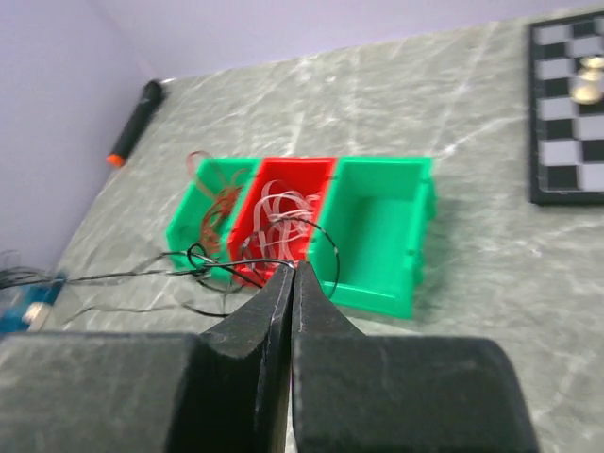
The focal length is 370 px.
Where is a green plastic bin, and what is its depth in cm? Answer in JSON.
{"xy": [380, 202], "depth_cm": 51.6}
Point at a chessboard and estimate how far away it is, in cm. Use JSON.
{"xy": [567, 127], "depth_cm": 44.3}
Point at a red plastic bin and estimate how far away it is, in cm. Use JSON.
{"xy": [305, 175], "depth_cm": 53.0}
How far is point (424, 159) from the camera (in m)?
0.430
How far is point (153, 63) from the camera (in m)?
0.949
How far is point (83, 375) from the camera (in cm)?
3.2
